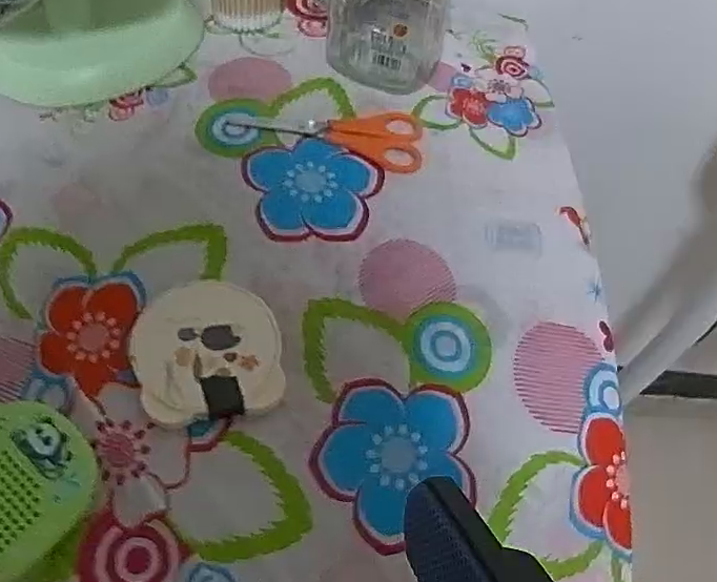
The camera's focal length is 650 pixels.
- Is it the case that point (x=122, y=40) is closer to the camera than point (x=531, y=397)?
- no
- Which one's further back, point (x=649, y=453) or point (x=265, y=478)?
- point (x=649, y=453)
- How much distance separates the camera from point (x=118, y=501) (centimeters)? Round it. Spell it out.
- twenty-six centimetres
